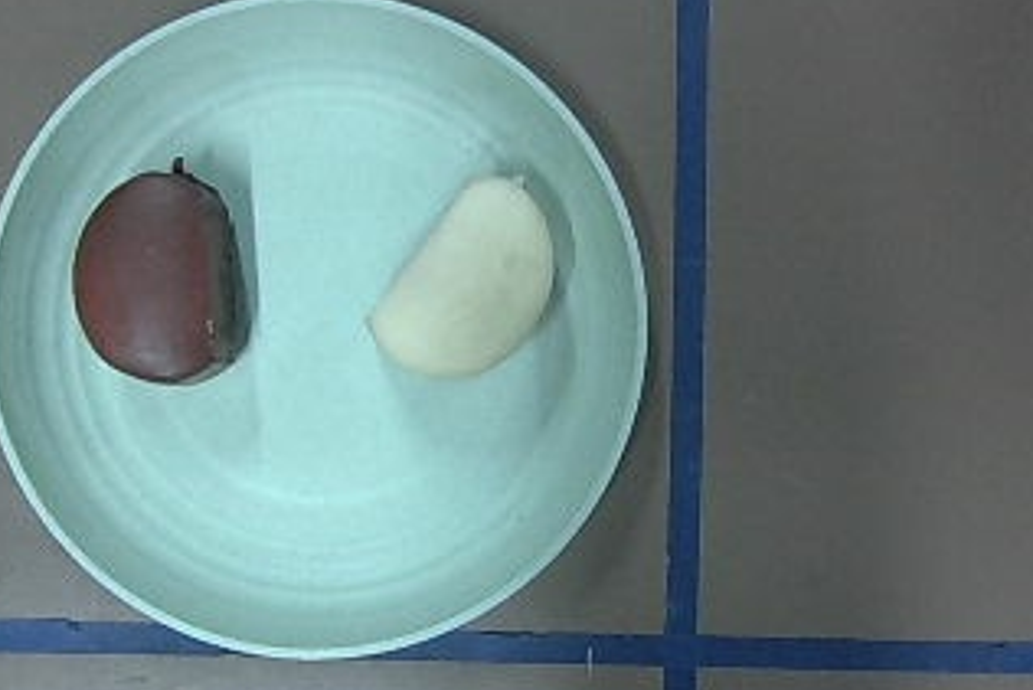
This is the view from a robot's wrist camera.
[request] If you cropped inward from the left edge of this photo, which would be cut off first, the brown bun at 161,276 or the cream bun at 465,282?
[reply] The brown bun
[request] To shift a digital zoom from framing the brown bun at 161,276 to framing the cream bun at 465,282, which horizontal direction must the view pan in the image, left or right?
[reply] Right
